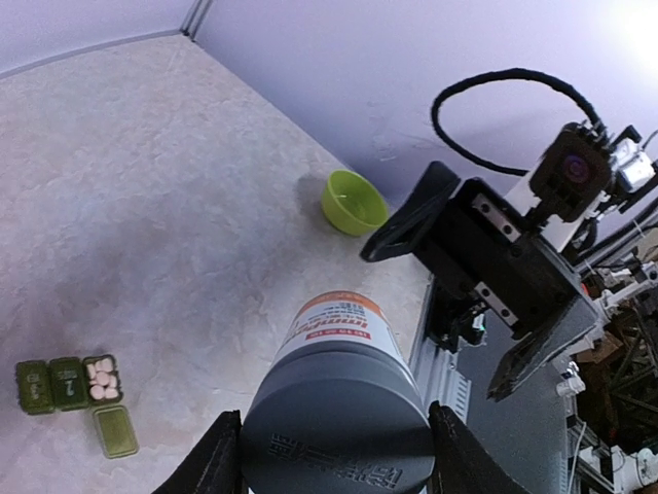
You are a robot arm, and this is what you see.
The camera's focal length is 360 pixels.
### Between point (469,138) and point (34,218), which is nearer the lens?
point (34,218)

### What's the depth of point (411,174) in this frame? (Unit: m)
0.741

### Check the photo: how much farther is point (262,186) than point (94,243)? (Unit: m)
0.201

